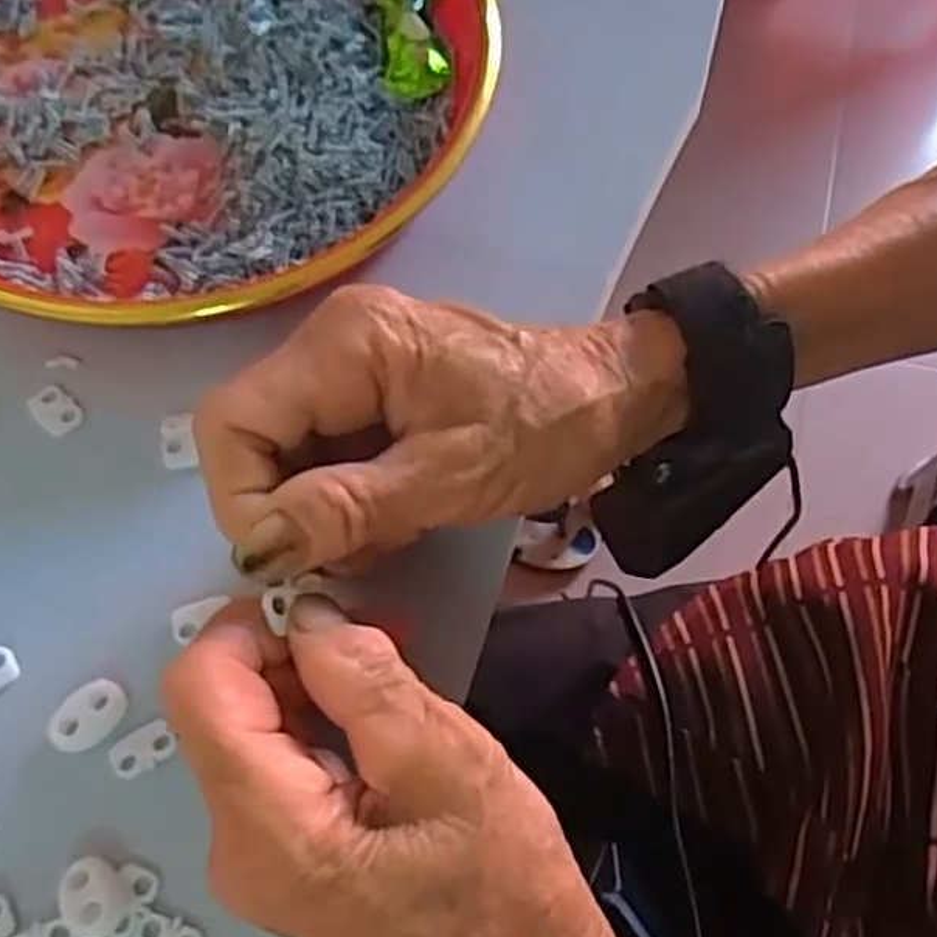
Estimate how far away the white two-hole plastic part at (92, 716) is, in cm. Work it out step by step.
Endpoints: (53, 747), (120, 685)
True size: about 2.5 cm
Size in pixels = sqrt((120 - 53)^2 + (747 - 685)^2) = 91 px
Focal length: about 970 px
Distance = focal length * true size / size in pixels = 970 * 2.5 / 91 = 26.6 cm
